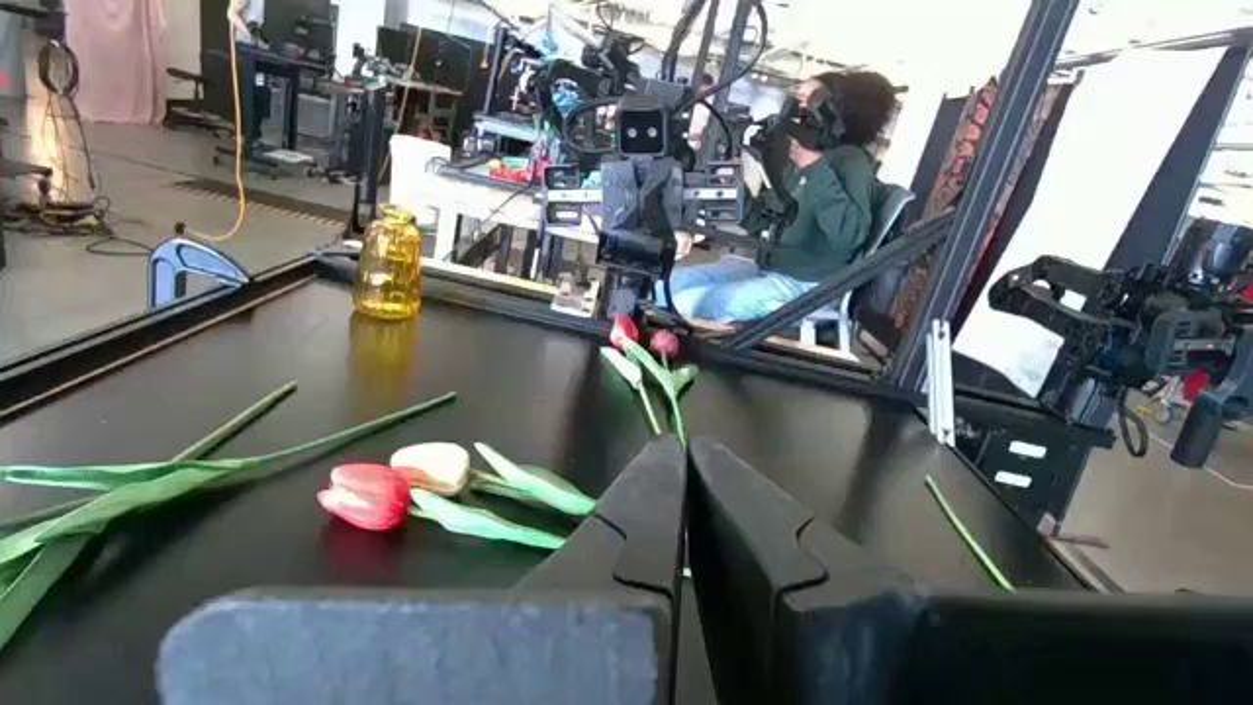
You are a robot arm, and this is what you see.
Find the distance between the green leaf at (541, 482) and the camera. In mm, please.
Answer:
394 mm
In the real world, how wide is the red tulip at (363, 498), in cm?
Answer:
4.7 cm
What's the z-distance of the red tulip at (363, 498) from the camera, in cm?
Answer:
34.4 cm
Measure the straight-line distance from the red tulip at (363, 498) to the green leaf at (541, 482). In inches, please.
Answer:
4.1 in
